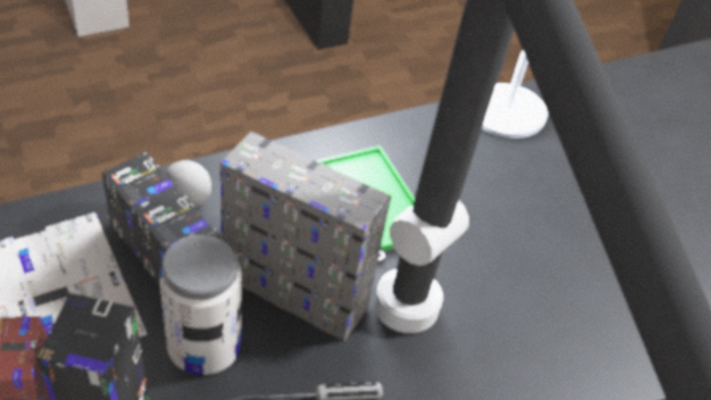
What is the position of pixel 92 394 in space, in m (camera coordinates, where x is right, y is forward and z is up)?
(-0.226, 0.669, -0.168)

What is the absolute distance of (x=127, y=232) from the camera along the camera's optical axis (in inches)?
38.44

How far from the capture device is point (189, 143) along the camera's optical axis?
7.930 feet

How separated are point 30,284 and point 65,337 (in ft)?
1.04

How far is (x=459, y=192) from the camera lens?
82.3cm

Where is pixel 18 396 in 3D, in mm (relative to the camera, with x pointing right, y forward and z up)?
(-285, 648, -166)

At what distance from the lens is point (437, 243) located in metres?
0.85

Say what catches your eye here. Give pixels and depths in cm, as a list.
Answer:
- jar (202, 303): 78.8 cm
- screwdriver (343, 392): 87.0 cm
- box (302, 232): 85.2 cm

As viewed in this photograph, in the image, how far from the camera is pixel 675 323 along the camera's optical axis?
521mm

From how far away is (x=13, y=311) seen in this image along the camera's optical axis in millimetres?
910

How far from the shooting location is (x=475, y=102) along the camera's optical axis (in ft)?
2.40

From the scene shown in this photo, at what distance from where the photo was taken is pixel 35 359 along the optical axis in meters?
0.65

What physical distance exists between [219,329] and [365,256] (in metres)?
0.17

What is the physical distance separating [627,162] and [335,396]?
0.43 metres
